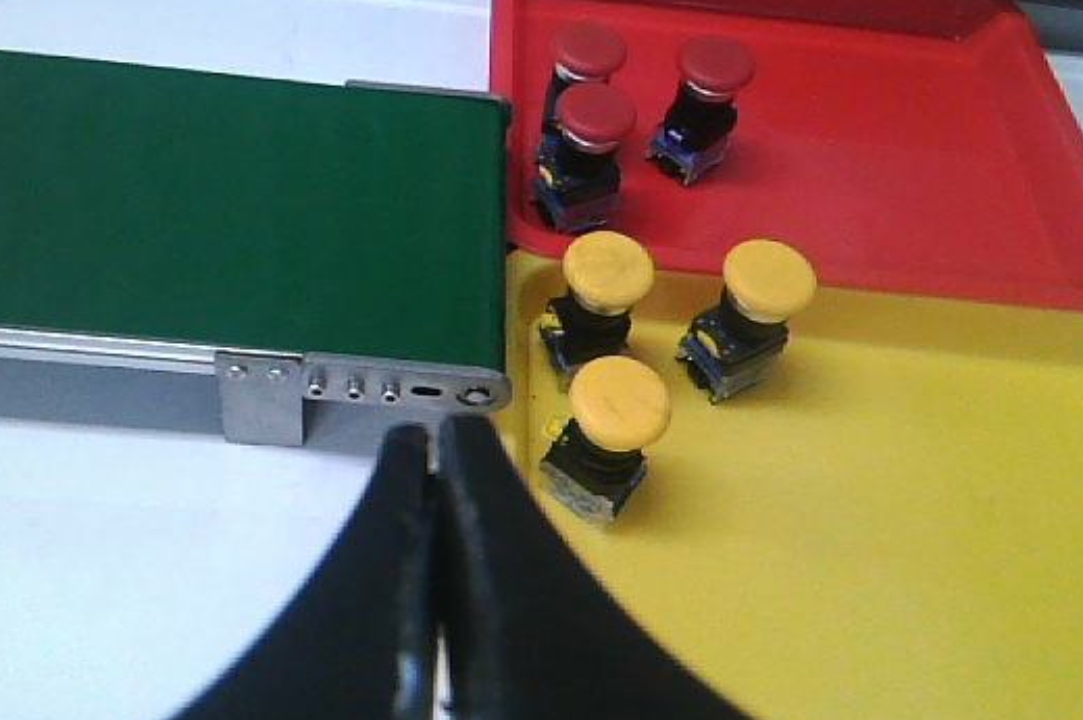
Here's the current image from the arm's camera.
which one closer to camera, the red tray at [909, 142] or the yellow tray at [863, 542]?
the yellow tray
